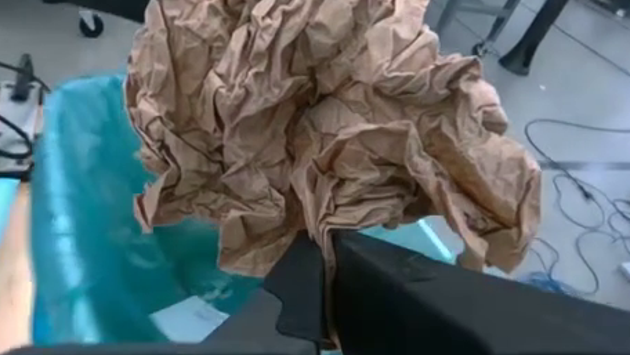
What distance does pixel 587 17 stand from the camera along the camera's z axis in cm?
531.0

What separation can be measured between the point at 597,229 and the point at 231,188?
2.637 meters

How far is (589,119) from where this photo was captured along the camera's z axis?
10.978ft

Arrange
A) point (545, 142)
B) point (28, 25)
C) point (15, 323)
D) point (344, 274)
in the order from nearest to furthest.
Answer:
point (344, 274) → point (15, 323) → point (28, 25) → point (545, 142)

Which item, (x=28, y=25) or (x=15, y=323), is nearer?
(x=15, y=323)

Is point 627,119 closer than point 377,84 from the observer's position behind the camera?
No

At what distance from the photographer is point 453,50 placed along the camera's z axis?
358.3 cm

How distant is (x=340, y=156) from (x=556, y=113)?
11.771 ft

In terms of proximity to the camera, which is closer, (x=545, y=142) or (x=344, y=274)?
(x=344, y=274)

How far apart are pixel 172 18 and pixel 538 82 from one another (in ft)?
13.057

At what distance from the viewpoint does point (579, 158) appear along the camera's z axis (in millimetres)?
2856

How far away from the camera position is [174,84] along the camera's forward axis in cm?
11.5

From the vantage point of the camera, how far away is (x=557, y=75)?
3.835m

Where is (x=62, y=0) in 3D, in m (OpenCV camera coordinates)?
(-0.115, -0.080, 0.191)

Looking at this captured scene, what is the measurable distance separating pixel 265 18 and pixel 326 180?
0.042 m

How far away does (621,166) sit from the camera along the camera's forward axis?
2.938 metres

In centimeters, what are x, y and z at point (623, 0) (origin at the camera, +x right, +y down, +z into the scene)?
(336.3, -194.3, 512.2)

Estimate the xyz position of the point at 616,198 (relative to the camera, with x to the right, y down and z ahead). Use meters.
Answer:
(1.671, 0.114, 2.625)

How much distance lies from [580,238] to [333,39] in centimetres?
247.5

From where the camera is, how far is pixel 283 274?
8.0 centimetres

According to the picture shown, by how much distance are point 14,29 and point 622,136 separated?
12.714 ft

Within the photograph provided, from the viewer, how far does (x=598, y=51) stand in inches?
177.36

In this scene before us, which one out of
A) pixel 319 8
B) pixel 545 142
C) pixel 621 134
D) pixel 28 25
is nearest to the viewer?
pixel 319 8
